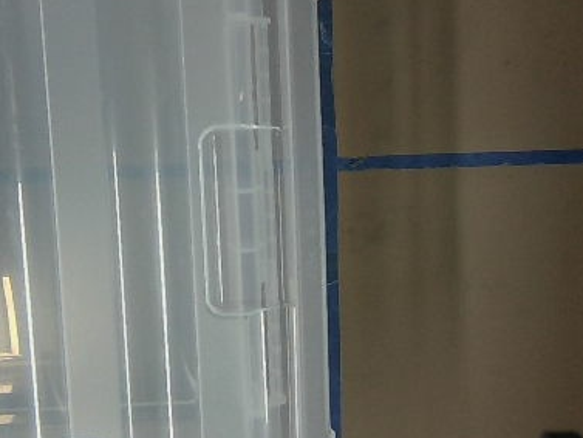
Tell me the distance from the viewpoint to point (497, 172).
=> 50.9 cm
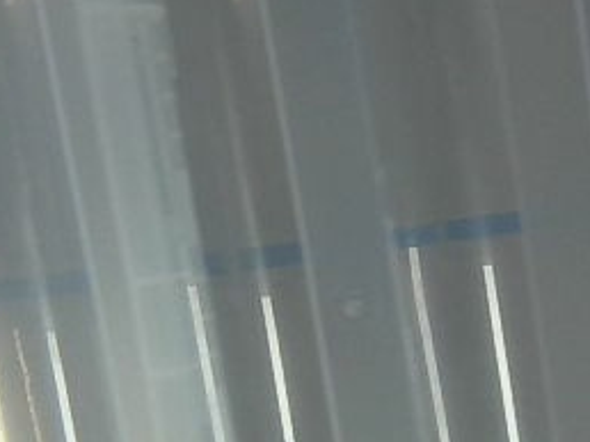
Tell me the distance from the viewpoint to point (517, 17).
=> 46.9 cm
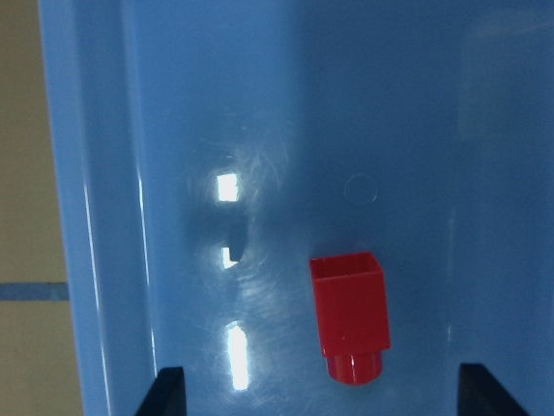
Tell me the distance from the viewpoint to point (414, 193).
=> 18.8 cm
